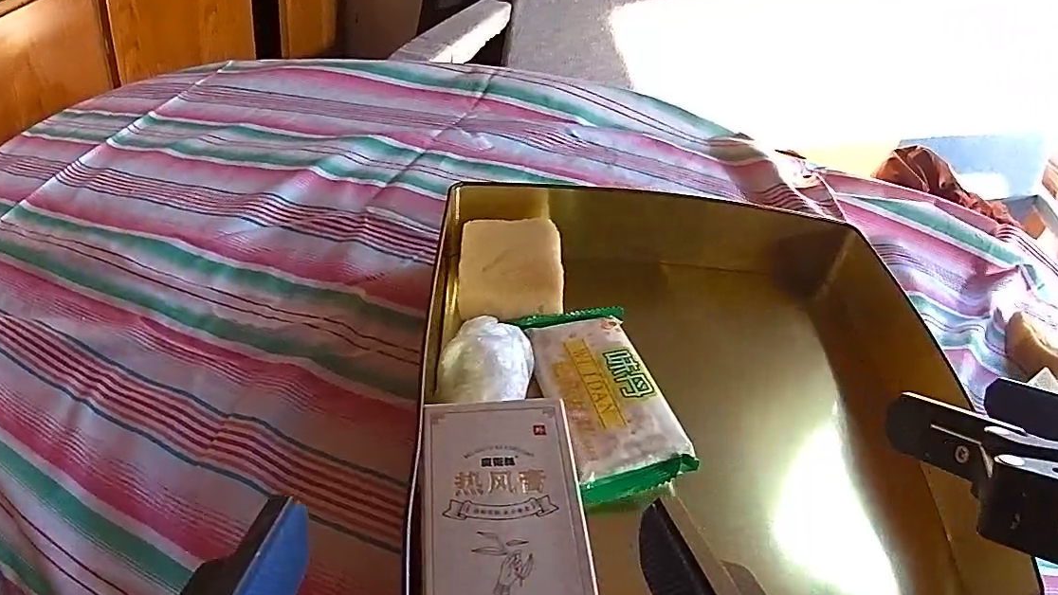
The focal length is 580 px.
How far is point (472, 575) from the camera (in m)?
0.164
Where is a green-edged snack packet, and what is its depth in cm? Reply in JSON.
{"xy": [614, 411], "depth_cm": 24.9}
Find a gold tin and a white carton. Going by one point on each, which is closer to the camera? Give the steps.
Gold tin: at (809, 292), depth ~ 35.4 cm
White carton: at (510, 534), depth ~ 17.4 cm
Depths: 17.4 < 35.4
Closer to the camera: white carton
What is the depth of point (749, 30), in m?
0.819
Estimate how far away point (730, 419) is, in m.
0.278
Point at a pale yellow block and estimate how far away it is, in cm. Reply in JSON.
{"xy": [512, 266], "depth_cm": 30.1}
